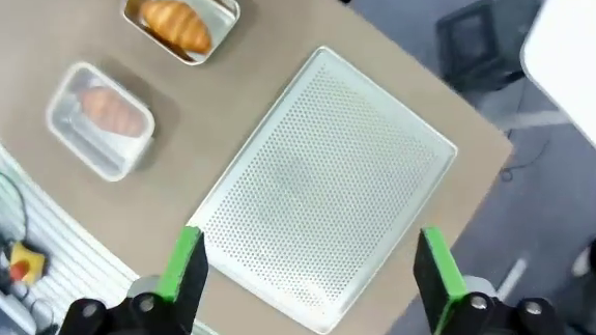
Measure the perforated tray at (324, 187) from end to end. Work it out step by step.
Actual span ≈ 41.3 cm
Endpoints: (249, 291), (392, 96)
Span in the image = √((392 - 249)² + (291 - 96)²) = 242 px
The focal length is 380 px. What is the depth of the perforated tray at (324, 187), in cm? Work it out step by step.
Distance from the camera = focal length · actual span / span in the image = 380 · 41.3 / 242 = 64.9 cm
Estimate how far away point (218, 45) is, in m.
0.559
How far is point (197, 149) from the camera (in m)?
0.604
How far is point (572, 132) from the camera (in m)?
1.581
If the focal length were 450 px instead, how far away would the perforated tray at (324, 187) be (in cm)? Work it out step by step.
Distance from the camera = focal length · actual span / span in the image = 450 · 41.3 / 242 = 76.8 cm
